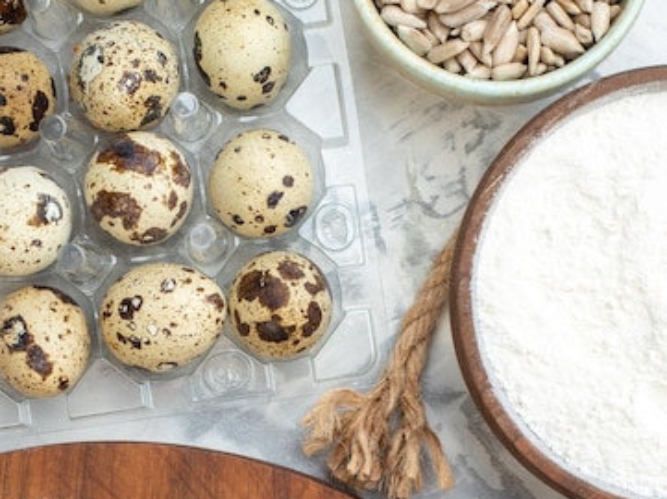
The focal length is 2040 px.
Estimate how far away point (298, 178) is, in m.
0.510
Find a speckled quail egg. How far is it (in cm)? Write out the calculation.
Location: (161, 316)
Opposite edges: (102, 329), (224, 302)
Span in the image = √((224 − 102)² + (329 − 302)²) = 125 px
Physical span ≈ 3.1 cm
Depth = focal length × physical span / span in the image = 2040 × 3.1 / 125 = 50.6 cm
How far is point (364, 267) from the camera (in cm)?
53.9
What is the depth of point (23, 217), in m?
0.504
